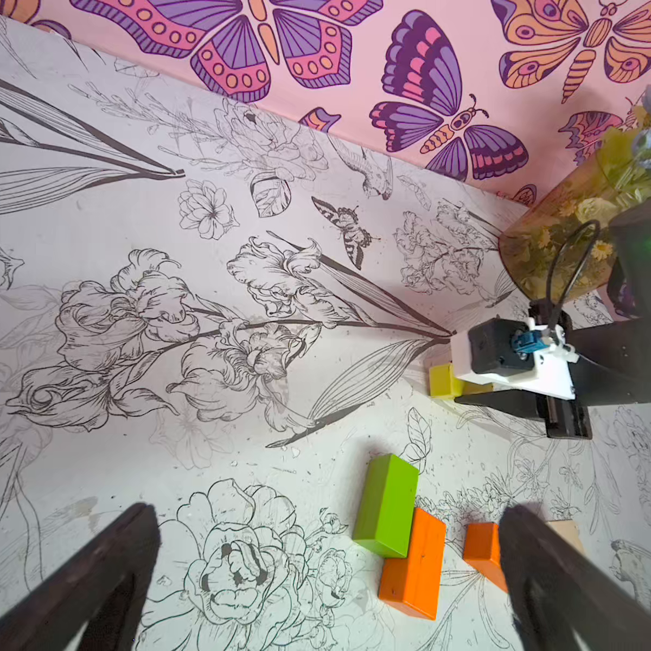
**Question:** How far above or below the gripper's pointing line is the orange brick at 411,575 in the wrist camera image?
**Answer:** Down: 6.8 inches.

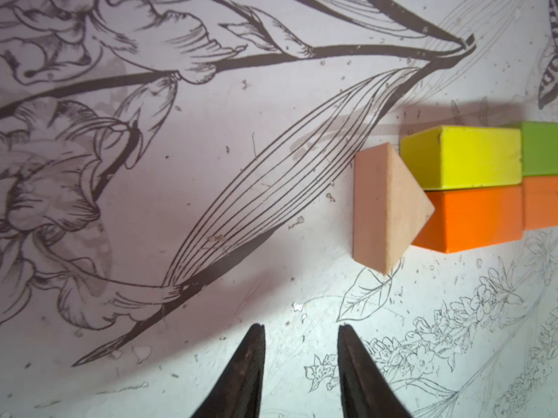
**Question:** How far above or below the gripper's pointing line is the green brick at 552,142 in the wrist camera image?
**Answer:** Up: 2.2 inches.

